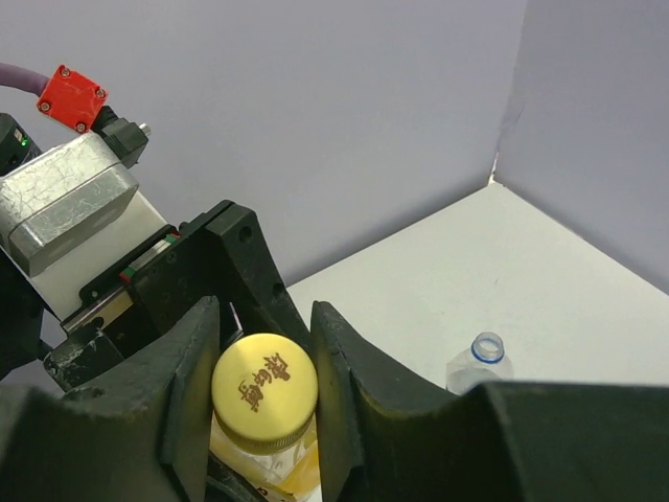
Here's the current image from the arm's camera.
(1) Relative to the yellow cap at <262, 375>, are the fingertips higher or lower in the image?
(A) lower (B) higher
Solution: B
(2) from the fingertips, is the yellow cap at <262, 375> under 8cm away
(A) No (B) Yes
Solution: B
